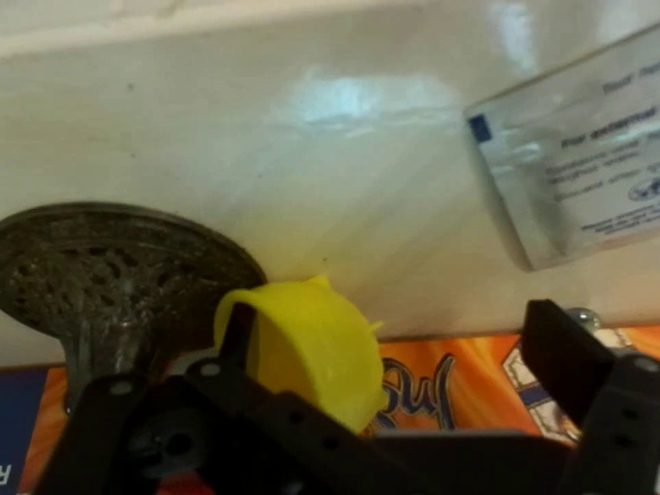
**What distance separates the dark ornate stand near column 97, row 254 from the camera in cm? Answer in a sentence.**
The z-distance from the camera to the dark ornate stand near column 97, row 254 is 13.7 centimetres.

**Find the depth of the printed sachet near column 619, row 166. Use cm. Answer in a sentence.**
Measured from the camera, the printed sachet near column 619, row 166 is 12.5 centimetres away.

**If I'm looking through this camera, how far away is the long orange box near column 474, row 368 in cm? Answer in a sentence.**
The camera depth at the long orange box near column 474, row 368 is 19.6 centimetres.

